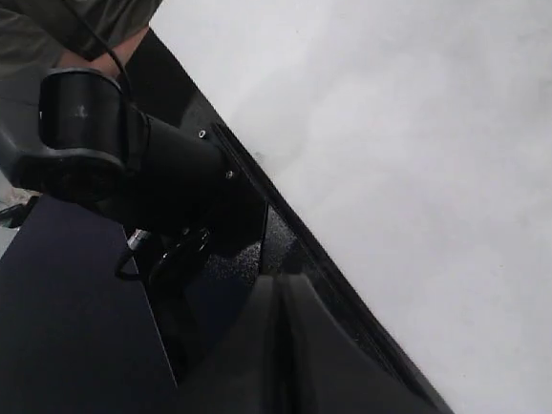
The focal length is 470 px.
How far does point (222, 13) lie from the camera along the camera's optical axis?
1.744ft

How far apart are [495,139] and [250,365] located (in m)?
0.256

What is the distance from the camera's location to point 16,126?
0.918 feet

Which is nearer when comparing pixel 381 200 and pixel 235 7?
pixel 381 200

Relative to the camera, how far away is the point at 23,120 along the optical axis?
0.931ft

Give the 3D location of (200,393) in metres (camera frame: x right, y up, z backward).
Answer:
(-0.011, -0.028, -0.072)

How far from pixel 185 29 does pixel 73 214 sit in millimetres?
292

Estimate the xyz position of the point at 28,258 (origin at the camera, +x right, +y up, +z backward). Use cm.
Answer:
(-36.5, -7.6, -70.2)

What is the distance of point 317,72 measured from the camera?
40.2 cm

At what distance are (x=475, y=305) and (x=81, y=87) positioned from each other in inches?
11.03

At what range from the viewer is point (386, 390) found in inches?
2.81

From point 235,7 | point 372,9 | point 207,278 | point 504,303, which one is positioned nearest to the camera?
point 504,303

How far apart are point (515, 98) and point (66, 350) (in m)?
0.529

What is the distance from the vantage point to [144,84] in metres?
0.611

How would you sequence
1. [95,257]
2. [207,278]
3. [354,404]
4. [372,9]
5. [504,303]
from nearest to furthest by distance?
[354,404] < [504,303] < [372,9] < [207,278] < [95,257]

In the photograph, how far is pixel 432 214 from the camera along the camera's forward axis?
0.300 metres

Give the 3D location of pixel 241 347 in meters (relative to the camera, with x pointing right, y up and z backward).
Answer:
(-0.006, -0.025, -0.085)

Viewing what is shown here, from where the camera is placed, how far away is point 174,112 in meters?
0.545

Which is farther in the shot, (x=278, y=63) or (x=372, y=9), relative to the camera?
(x=278, y=63)

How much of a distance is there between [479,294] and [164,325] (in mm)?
290

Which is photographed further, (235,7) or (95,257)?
(95,257)

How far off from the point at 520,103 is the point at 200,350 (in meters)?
0.305

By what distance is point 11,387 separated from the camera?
0.624m
